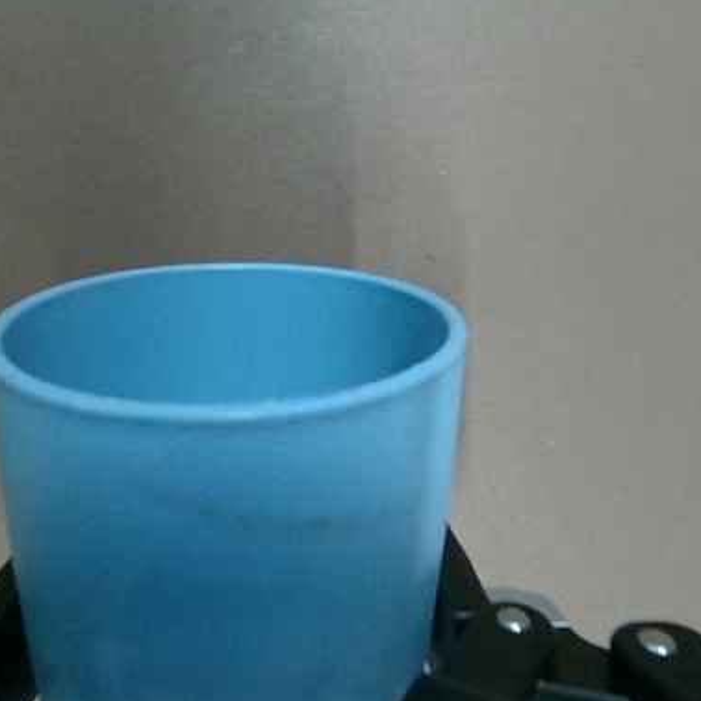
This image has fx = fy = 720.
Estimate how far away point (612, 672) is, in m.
0.104
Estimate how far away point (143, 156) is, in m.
0.176
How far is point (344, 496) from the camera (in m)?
0.092
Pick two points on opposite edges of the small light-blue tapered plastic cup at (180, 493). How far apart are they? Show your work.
Actual size ≈ 7.0 cm
Opposite edges: (4, 493), (449, 493)
Size in pixels = 449 - 4 = 445 px
